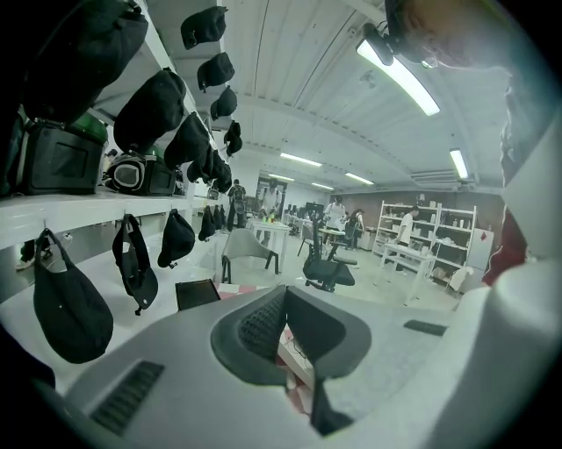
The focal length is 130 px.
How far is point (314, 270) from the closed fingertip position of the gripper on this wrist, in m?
1.361

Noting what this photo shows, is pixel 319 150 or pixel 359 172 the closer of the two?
pixel 319 150

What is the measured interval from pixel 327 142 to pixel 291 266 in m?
2.931

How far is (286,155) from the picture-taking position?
3187 mm

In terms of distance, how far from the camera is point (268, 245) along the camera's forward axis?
277.6cm

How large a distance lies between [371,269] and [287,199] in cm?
336.7

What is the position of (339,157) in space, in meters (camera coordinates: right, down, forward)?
(1.634, -1.827, 3.406)

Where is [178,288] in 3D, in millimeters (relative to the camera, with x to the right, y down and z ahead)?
(-357, 236, 355)

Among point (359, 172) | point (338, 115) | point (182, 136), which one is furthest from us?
point (359, 172)

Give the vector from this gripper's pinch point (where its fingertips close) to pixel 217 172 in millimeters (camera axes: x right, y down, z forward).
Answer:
(-452, -385, 707)

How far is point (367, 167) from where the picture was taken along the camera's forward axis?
11.646ft

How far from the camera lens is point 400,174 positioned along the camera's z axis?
10.357ft

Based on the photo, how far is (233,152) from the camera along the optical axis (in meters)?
1.285

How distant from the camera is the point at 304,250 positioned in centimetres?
339.5

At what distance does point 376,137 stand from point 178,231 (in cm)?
334.4

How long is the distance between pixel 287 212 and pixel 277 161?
1.822 metres

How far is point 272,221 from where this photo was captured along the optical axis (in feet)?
7.711

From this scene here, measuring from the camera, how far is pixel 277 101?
178.5cm

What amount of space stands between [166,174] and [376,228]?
507.0 centimetres

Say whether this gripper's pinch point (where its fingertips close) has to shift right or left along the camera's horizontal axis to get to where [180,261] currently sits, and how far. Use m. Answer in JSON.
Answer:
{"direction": "left", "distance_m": 0.666}

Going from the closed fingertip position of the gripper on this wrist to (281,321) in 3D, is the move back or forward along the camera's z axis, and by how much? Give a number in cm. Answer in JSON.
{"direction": "back", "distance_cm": 2.1}

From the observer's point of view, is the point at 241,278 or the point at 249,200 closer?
the point at 241,278

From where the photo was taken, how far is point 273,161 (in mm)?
4299

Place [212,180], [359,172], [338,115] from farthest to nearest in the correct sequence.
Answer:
[359,172] → [338,115] → [212,180]

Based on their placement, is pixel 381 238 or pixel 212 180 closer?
pixel 212 180

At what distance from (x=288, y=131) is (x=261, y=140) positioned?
3.260 feet

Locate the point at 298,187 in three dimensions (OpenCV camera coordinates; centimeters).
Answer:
(55.5, -119.6, 457.7)
